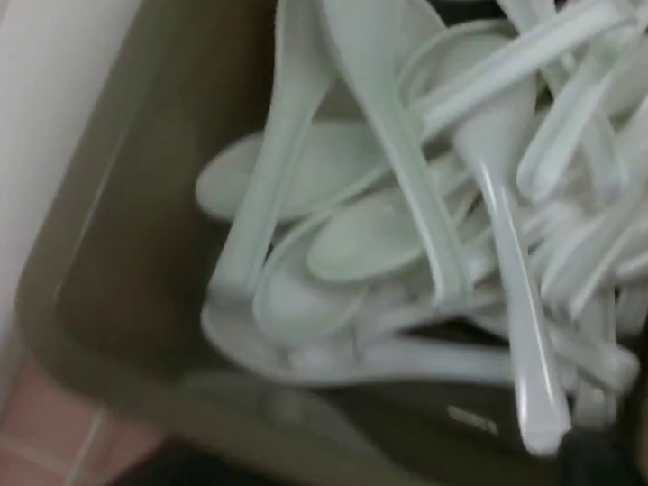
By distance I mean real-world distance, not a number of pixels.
(1) Estimate the distance that separates point [145, 366] and point [434, 292].
Solution: It's about 3.7 in.
(2) Which of point [434, 292] or point [84, 444] is the shorter distance from the camera?
Solution: Point [434, 292] is closer to the camera.
(3) Which sits further from the lens, point [145, 366] or point [11, 282]?
Solution: Point [11, 282], I'd say.
(4) Which one is closer up, point [162, 340] or point [93, 385]?
Solution: Looks like point [93, 385].
(5) How far does point [270, 377] lie from the point of view of this shot?
Solution: 11.2 in.
